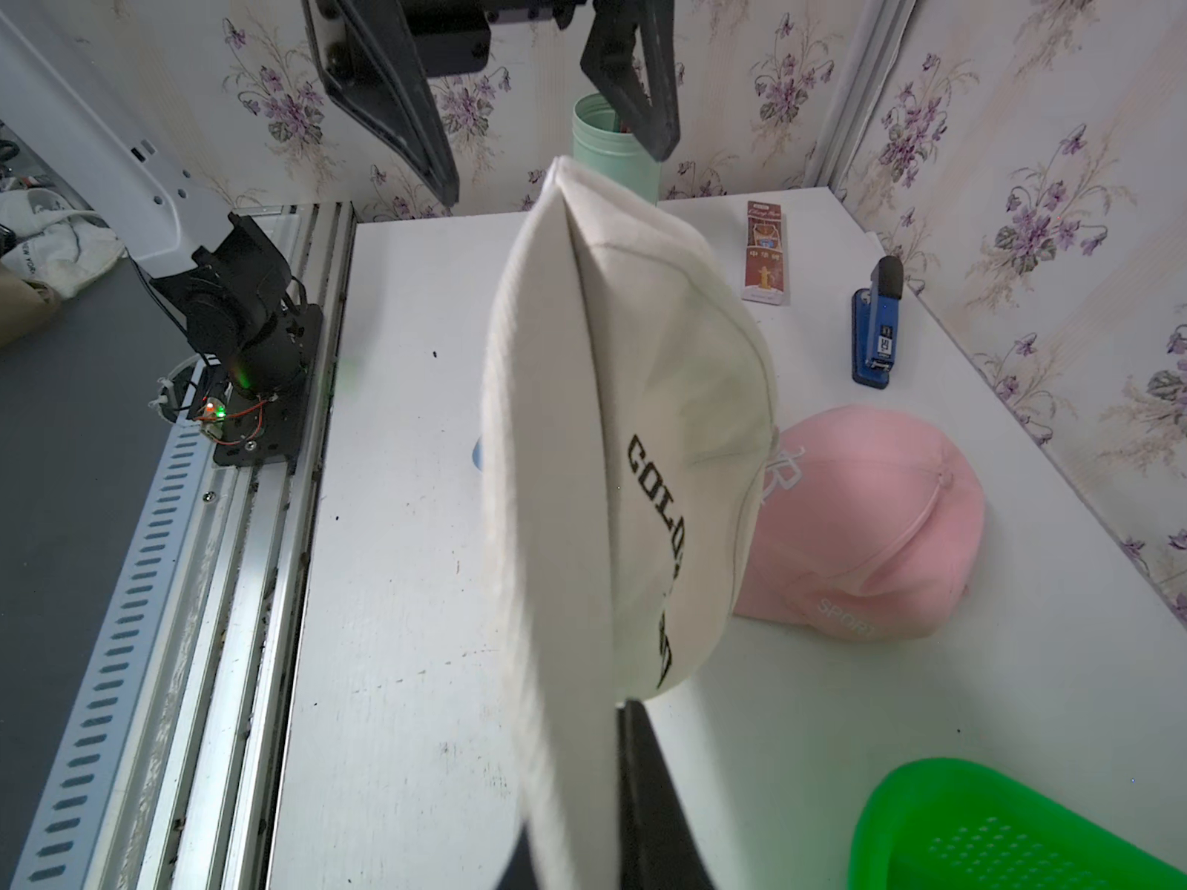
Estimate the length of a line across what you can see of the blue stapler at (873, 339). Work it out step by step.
True size ≈ 14.7 cm
Opposite edges: (869, 386), (880, 260)
Size in pixels = sqrt((880 - 869)^2 + (386 - 260)^2) = 126 px
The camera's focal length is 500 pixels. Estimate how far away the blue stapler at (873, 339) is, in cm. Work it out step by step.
Distance from the camera = focal length * true size / size in pixels = 500 * 14.7 / 126 = 58.3 cm
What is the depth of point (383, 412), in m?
0.503
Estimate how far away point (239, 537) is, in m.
0.425
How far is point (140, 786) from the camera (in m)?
0.325
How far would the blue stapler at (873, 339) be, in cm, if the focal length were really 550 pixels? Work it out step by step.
Distance from the camera = focal length * true size / size in pixels = 550 * 14.7 / 126 = 64.2 cm
